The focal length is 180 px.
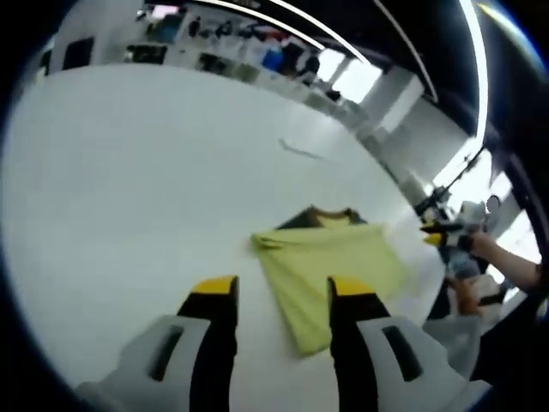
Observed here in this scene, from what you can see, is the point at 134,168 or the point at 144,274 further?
the point at 134,168

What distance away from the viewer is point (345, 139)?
3.002ft

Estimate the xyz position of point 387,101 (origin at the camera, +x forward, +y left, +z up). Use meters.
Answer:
(3.294, -2.483, 2.322)

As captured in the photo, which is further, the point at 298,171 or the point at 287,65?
the point at 287,65

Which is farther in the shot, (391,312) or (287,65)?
(287,65)

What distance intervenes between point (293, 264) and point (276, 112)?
23.77 inches

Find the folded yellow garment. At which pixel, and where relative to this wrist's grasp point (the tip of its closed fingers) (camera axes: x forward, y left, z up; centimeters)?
[330, 266], offset (14.6, -8.1, -5.4)

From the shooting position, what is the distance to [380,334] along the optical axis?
53 mm

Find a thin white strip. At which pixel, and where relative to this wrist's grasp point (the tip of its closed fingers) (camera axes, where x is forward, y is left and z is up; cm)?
[300,150], offset (39.3, -5.8, 19.6)

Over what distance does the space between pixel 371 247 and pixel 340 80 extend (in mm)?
7114

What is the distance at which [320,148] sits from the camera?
0.61 metres

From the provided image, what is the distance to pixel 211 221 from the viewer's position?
0.761 ft

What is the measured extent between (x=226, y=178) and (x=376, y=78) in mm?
6408

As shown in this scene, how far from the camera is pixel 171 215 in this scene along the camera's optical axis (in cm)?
20.5

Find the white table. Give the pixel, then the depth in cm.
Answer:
[129,188], 18.9 cm

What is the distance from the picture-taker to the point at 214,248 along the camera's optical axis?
0.21 m

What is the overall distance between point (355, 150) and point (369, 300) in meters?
0.92

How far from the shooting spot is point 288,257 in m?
0.24

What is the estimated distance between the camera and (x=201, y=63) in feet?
10.23

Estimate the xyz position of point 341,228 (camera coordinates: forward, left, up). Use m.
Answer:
(0.345, -0.119, -0.055)
